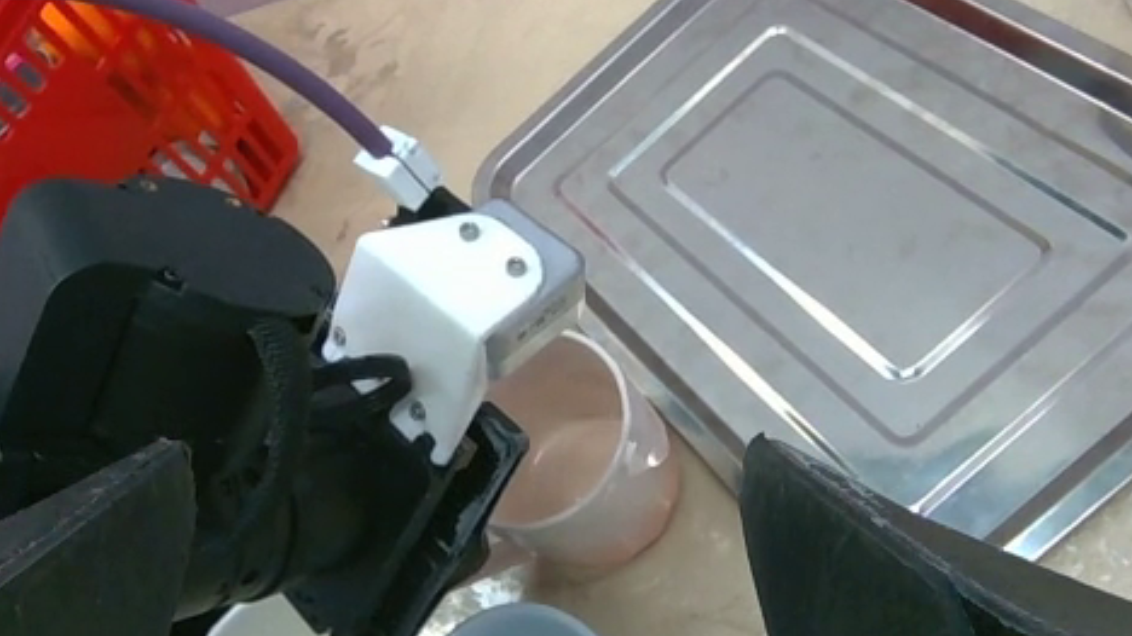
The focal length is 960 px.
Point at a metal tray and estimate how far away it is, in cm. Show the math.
Position in the image: (896, 226)
Opposite edges: (685, 433), (1108, 49)
Apparent span = √((1108 - 685)² + (433 - 49)²) = 571 px
Real span ≈ 25.6 cm
Distance = focal length × real span / apparent span = 960 × 25.6 / 571 = 43.0 cm
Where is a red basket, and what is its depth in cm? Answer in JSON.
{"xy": [47, 90], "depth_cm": 48.3}
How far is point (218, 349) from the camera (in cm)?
20.2
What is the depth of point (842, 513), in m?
0.11
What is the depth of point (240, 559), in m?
0.25
